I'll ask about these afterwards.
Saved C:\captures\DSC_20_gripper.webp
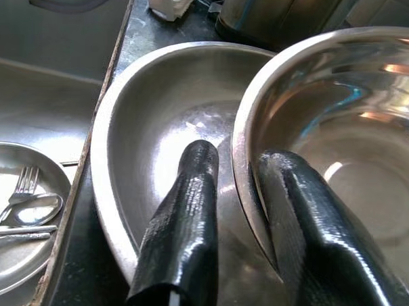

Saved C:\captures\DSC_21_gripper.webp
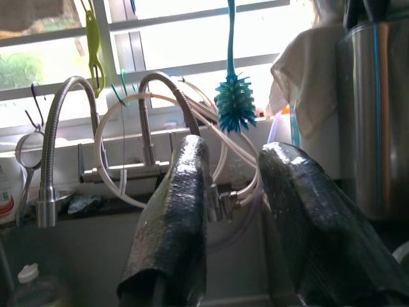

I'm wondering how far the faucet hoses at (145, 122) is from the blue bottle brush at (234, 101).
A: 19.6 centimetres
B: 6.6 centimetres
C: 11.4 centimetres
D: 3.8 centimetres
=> A: 19.6 centimetres
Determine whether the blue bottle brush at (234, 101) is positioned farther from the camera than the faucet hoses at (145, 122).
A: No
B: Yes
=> A: No
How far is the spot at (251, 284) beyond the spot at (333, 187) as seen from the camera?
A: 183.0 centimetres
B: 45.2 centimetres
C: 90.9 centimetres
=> B: 45.2 centimetres
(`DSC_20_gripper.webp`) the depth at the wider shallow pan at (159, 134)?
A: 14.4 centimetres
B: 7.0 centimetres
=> A: 14.4 centimetres
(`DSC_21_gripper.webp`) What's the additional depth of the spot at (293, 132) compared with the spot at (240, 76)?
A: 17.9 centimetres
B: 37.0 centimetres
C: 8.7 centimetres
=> C: 8.7 centimetres
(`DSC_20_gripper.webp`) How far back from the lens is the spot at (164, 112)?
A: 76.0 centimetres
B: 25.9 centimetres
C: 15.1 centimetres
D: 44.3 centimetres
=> C: 15.1 centimetres
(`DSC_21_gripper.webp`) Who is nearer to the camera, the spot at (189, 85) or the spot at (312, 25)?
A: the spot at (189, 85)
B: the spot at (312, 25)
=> B: the spot at (312, 25)
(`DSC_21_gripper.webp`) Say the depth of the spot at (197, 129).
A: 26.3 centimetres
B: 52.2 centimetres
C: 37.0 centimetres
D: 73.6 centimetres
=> C: 37.0 centimetres
